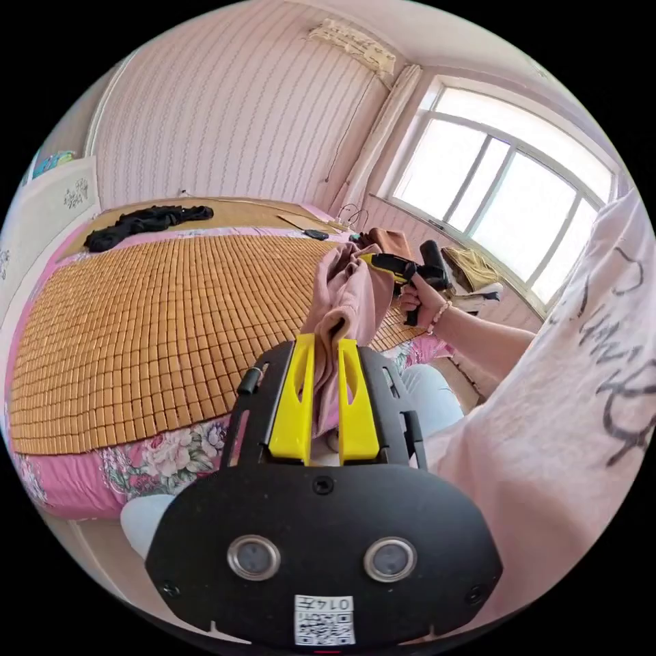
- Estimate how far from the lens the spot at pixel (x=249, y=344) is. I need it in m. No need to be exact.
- It's roughly 0.44 m from the lens.
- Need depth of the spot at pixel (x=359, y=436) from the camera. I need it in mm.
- The camera is 66 mm from the spot at pixel (x=359, y=436).
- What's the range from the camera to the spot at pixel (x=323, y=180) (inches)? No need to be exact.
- Its depth is about 69 in.
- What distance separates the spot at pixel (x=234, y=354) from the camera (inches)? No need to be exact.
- Roughly 16 in from the viewpoint.
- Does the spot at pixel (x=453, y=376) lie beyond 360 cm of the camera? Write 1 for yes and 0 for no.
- 0
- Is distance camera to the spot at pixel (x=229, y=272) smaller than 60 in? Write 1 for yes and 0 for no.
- 1
